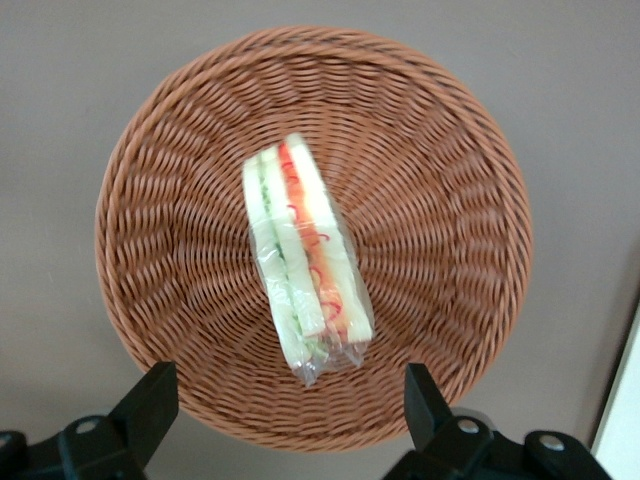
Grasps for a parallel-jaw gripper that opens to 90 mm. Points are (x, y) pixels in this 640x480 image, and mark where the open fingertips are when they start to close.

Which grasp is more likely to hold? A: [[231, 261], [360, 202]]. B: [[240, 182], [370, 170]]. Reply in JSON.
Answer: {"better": "A", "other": "slips"}

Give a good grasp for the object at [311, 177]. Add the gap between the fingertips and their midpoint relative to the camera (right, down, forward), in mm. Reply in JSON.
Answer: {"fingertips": [[249, 294], [371, 252]], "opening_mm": 72, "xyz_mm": [-7, 16, 216]}

